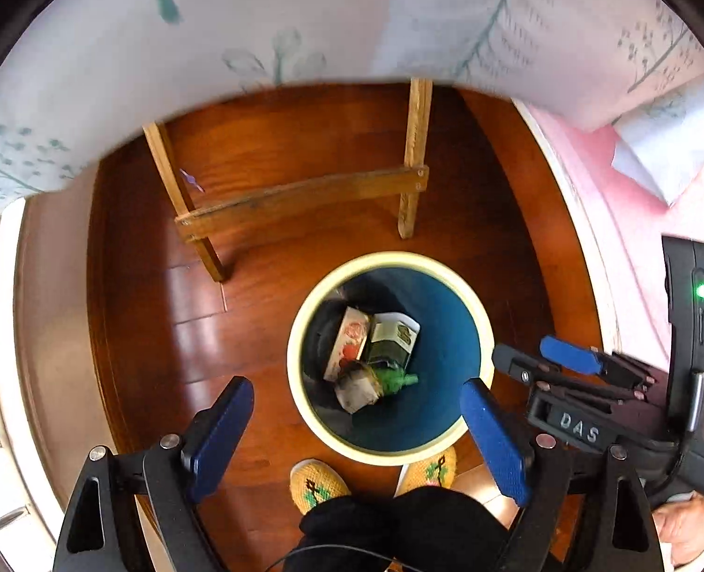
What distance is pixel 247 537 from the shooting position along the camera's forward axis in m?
0.41

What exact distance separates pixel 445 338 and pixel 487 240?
321 millimetres

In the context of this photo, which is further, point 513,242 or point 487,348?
point 513,242

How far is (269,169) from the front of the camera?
0.57 m

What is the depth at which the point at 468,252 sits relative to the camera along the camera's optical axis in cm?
57.6

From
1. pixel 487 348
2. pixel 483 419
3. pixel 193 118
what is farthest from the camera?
pixel 193 118

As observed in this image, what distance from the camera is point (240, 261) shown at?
0.51 metres

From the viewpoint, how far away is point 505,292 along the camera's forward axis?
57.3 cm

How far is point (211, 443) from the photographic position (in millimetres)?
69

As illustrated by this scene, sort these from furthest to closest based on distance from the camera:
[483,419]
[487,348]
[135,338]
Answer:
[135,338] → [487,348] → [483,419]

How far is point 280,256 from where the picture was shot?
0.52 meters

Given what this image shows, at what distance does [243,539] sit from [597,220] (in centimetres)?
86.0

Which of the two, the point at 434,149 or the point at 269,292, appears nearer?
the point at 269,292

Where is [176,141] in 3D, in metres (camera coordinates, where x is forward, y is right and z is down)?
(0.560, -0.436, -0.370)

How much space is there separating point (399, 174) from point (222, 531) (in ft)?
2.54

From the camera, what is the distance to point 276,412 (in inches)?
18.55

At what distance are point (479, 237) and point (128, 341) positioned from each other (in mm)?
776

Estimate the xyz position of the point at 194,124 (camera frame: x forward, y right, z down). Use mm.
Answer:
(573, -399, -419)

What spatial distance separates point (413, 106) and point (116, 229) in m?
0.65

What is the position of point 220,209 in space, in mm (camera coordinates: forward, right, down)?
(366, -183, -109)

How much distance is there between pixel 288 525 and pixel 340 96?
1.00 metres

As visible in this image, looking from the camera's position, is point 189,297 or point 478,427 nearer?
point 478,427

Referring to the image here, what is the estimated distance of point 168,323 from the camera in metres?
0.47
